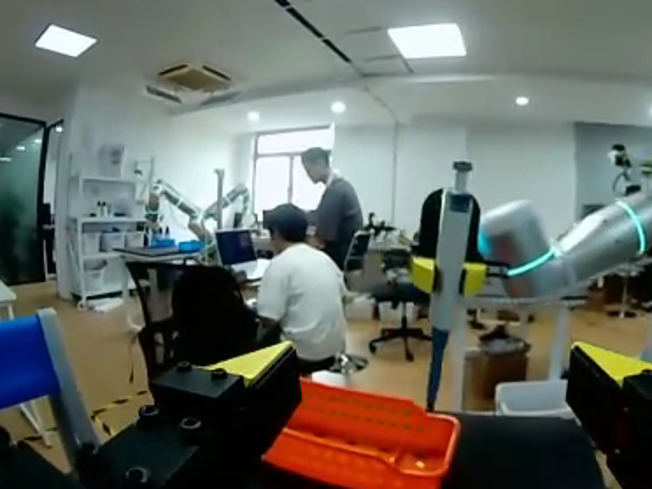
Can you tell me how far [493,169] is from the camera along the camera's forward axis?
4.71m

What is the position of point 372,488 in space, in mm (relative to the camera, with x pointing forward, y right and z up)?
(411, 37, -319)

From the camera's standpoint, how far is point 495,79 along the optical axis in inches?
126.67

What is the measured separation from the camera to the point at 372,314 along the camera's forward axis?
394.7cm

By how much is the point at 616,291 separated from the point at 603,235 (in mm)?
4380

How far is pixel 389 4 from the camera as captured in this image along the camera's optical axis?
7.395 feet

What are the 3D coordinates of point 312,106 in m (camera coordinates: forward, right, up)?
(4.704, -0.235, 1.803)

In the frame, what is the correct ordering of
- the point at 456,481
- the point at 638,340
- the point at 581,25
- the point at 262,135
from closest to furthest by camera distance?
the point at 456,481, the point at 581,25, the point at 638,340, the point at 262,135

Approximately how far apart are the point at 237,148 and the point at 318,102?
2.56 meters

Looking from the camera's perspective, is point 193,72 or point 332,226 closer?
point 332,226

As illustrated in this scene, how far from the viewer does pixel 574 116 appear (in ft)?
12.97

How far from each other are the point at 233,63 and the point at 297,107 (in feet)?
4.74

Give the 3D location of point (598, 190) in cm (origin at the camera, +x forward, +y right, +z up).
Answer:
(413.1, 375.1, 72.2)

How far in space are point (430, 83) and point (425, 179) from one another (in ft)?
5.69

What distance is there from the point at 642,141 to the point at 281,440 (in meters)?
5.85

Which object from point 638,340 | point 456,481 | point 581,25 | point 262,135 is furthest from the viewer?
point 262,135

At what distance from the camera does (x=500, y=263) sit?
519mm

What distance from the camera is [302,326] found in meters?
1.74

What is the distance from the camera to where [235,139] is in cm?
661.6

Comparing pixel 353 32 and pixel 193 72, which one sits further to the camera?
pixel 193 72

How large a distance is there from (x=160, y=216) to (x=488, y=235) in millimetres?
2882

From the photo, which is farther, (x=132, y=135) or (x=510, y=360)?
(x=132, y=135)

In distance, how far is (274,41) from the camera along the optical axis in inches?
117.32
